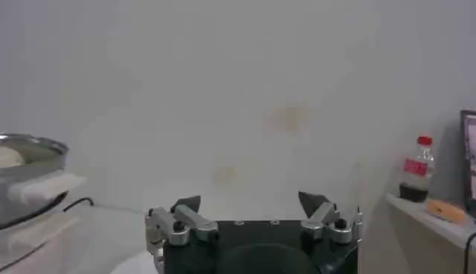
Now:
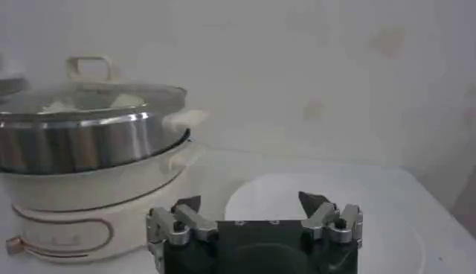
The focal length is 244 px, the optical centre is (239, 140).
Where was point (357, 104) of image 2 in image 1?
[264, 172]
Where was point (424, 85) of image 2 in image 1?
[320, 160]
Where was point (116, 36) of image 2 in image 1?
[17, 77]
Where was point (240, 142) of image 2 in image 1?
[148, 203]
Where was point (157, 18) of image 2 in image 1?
[69, 67]
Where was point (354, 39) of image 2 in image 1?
[261, 113]
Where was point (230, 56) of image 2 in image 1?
[144, 114]
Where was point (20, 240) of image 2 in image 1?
out of view
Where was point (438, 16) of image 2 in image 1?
[326, 103]
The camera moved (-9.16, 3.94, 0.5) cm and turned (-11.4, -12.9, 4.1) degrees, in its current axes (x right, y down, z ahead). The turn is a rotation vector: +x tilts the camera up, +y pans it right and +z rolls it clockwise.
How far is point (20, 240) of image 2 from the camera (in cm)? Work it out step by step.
Same point in image 1: out of view, so can't triangulate
Estimated depth ≈ 36.4 cm
